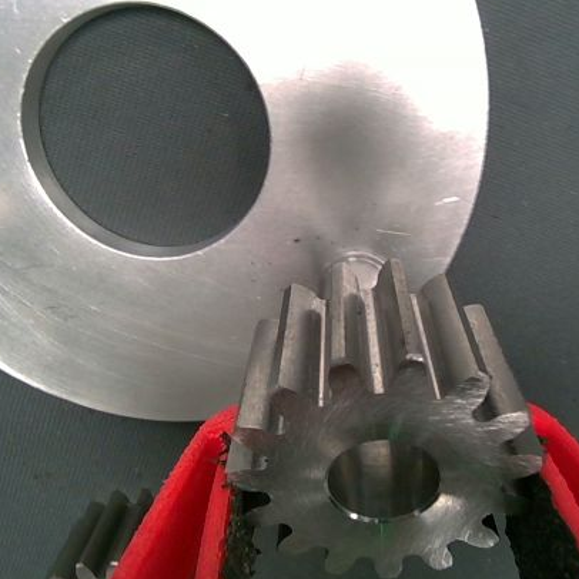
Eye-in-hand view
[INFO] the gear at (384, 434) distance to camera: 72 mm
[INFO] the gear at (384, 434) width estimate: 40 mm
